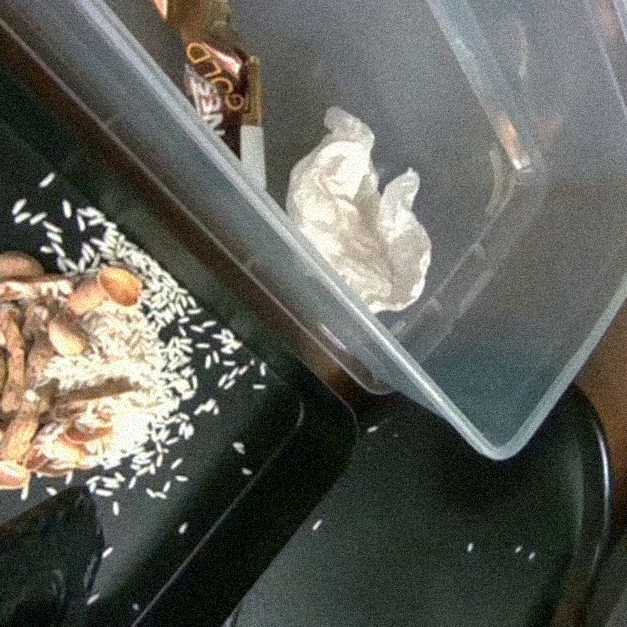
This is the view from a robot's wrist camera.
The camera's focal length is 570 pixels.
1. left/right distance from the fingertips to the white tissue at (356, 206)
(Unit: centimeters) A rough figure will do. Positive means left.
+1
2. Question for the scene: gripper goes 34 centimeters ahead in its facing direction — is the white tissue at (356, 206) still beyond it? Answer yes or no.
No
